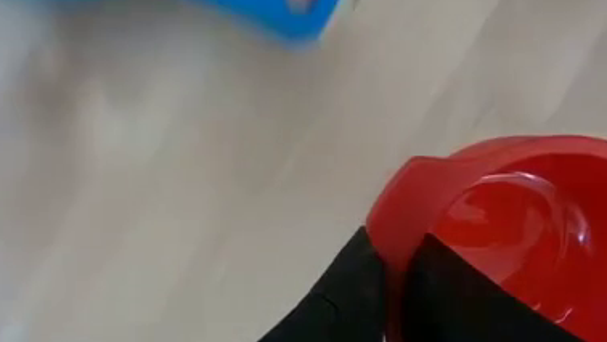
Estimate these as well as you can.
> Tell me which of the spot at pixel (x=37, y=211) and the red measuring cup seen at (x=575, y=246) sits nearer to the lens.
The red measuring cup seen at (x=575, y=246) is closest.
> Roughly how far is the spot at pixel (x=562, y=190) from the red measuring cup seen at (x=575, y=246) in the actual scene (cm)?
approx 1.5 cm
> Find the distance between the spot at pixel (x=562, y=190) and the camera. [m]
I'd say 0.120 m.
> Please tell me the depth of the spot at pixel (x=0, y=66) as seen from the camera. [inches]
That's 7.6 in.
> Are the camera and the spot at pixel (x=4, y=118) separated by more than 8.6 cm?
Yes
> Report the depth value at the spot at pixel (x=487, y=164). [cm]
The camera is 10.1 cm from the spot at pixel (x=487, y=164).
